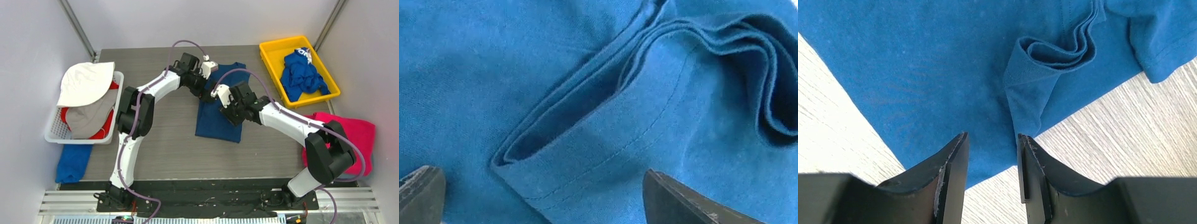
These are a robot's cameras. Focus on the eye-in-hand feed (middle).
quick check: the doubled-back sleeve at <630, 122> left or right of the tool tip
Right.
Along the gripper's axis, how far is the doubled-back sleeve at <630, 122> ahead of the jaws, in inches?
0.6 inches.
